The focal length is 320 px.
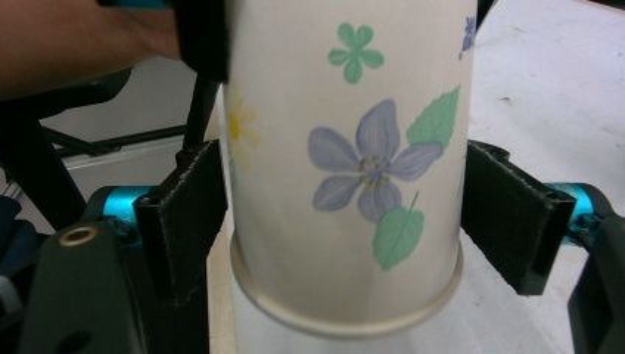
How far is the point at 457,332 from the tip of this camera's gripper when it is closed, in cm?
9.9

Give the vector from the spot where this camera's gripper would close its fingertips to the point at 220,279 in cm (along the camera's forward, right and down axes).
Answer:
(7.3, -6.2, 5.3)

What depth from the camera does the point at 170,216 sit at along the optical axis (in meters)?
0.072

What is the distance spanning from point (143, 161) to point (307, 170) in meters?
1.500

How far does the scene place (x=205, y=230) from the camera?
0.091m

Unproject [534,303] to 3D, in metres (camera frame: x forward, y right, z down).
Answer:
(0.157, 0.110, 0.063)

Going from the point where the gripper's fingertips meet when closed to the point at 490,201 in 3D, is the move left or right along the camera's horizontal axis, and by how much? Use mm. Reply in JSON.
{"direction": "right", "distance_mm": 41}

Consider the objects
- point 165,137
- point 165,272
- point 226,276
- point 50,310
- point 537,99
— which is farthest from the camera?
point 165,137

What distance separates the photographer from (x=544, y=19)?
1.334 ft

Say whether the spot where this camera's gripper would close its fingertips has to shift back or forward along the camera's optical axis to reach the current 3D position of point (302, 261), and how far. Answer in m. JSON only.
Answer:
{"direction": "back", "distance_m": 0.036}

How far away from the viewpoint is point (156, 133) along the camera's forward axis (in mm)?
1514

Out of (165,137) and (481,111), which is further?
(165,137)

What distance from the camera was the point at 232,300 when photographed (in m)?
0.176

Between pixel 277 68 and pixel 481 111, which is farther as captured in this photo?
pixel 481 111

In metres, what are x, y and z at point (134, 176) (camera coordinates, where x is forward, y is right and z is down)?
(1.313, -0.729, -0.001)

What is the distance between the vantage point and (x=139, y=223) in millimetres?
70

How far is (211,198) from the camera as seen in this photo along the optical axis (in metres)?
0.097

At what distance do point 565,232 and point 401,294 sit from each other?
0.040 metres

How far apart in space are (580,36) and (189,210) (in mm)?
469

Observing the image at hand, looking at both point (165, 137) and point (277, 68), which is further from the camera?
point (165, 137)

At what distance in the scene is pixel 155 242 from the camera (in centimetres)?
7.1

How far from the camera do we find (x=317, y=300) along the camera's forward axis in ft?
0.259

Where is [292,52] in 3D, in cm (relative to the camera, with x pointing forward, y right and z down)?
(6.2, -0.4, -2.4)

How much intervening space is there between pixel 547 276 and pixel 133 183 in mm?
1428

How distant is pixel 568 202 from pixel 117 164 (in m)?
1.593

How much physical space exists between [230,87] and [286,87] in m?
0.016

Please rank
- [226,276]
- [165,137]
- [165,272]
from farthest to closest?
1. [165,137]
2. [226,276]
3. [165,272]
